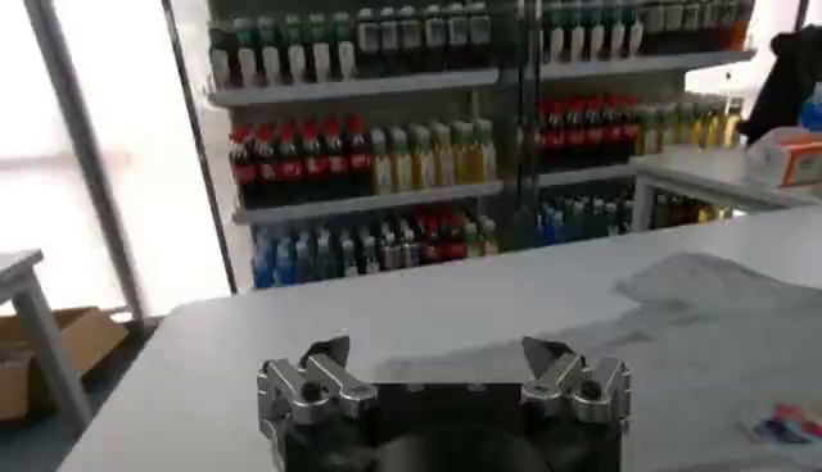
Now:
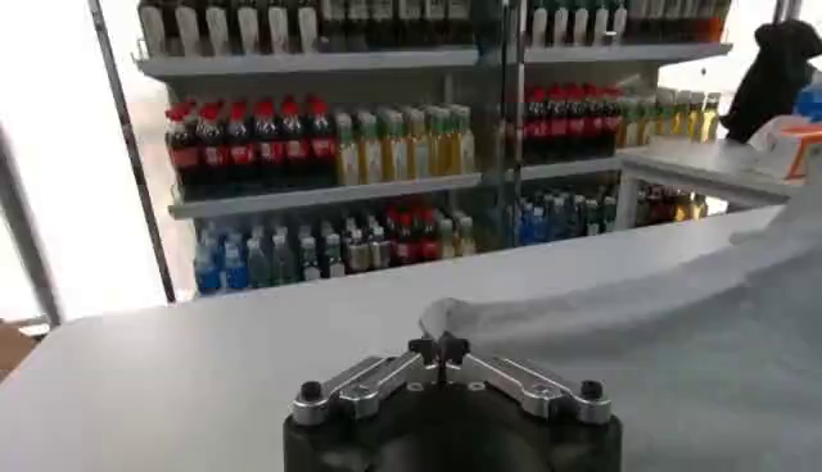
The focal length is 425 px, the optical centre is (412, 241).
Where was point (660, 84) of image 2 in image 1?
[687, 88]
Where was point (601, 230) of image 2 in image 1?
[621, 231]
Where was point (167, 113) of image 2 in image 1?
[230, 136]
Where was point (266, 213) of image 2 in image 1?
[313, 219]
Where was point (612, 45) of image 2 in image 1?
[629, 58]
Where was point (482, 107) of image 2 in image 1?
[504, 120]
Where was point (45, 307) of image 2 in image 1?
[130, 300]
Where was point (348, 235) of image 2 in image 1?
[383, 237]
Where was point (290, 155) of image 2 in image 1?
[332, 169]
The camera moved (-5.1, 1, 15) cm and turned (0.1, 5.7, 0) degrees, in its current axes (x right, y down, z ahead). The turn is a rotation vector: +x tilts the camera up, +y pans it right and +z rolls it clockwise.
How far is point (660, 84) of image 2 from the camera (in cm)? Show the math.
Match in image 1: (687, 88)
Lens distortion: small
Corrected for the turn = (687, 88) rotated by (-0.1, -5.7, 0) degrees = (630, 97)
Parallax in x = 630 - 660 = -30 px
Pixels from centre = 630 - 412 = 218 px
Depth = (focal length * move right - pixels from centre * move ahead) / parallax = (425 * (-5.1) - 218 * 15) / (-30) = (-2167.5 - 3270) / (-30) = -5437.5 / (-30) = 181.2 cm
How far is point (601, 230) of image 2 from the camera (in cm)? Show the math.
Match in image 1: (621, 231)
Lens distortion: small
Corrected for the turn = (621, 231) rotated by (-0.1, -5.7, 0) degrees = (571, 232)
Parallax in x = 571 - 601 = -30 px
Pixels from centre = 571 - 412 = 159 px
Depth = (focal length * move right - pixels from centre * move ahead) / parallax = (425 * (-5.1) - 159 * 15) / (-30) = (-2167.5 - 2385) / (-30) = -4552.5 / (-30) = 151.8 cm
